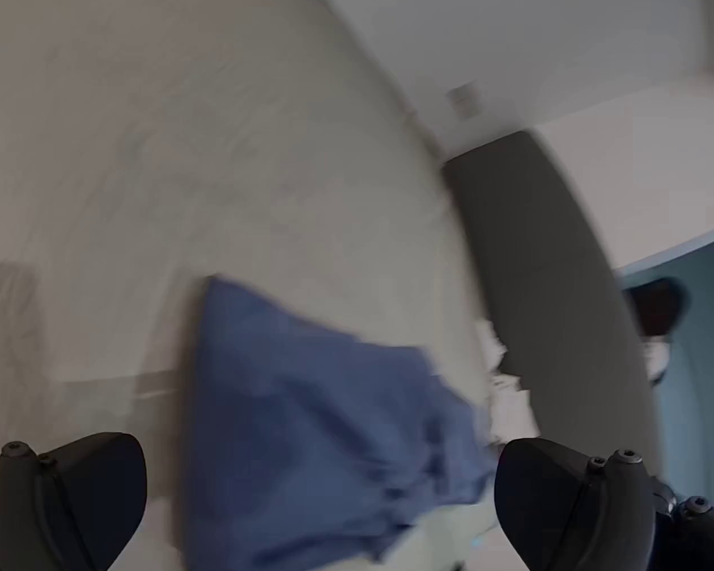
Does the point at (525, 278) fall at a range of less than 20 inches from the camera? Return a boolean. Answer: False
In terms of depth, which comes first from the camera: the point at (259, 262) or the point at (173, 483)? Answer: point at (173, 483)
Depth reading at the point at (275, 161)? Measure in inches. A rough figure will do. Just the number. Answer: 10
